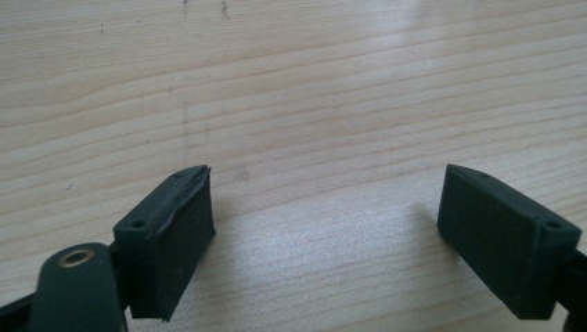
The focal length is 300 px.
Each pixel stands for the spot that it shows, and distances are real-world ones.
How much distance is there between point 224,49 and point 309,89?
4.8cm

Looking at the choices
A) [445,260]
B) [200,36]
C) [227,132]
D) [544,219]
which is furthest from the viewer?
[200,36]

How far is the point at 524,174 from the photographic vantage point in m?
0.115

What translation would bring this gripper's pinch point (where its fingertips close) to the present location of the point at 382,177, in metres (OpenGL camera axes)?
(0.024, 0.003, -0.001)

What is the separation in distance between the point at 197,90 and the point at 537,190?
0.470ft

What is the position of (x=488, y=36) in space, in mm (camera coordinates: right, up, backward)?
(98, 65, -150)

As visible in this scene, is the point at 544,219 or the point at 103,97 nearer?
the point at 544,219

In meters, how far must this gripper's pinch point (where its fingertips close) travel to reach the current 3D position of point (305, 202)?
0.009

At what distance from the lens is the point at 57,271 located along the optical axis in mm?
56

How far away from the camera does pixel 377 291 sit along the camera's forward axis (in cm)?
9.6

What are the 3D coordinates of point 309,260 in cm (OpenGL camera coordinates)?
(0.5, -3.1, -10.0)

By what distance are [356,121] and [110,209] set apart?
0.101m

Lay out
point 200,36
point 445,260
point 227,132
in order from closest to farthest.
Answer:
point 445,260 < point 227,132 < point 200,36

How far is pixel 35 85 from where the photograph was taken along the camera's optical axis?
0.451 feet

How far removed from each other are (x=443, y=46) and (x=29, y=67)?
0.200m

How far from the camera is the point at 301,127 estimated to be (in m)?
0.124

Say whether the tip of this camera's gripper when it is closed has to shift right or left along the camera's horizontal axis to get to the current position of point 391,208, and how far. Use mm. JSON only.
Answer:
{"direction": "right", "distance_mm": 26}

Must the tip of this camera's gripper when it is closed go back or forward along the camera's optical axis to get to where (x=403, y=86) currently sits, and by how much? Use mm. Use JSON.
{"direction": "forward", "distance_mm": 21}

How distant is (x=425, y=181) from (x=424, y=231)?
0.064 feet

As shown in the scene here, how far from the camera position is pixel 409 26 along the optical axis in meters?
0.153

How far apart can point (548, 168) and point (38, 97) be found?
0.217m

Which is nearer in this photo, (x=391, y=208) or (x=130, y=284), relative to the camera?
(x=130, y=284)

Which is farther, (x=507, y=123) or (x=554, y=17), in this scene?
(x=554, y=17)

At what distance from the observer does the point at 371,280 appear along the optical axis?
97 mm

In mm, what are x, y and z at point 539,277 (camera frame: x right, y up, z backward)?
(53, -24, -64)

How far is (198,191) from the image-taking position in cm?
8.1

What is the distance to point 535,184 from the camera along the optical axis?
113 millimetres
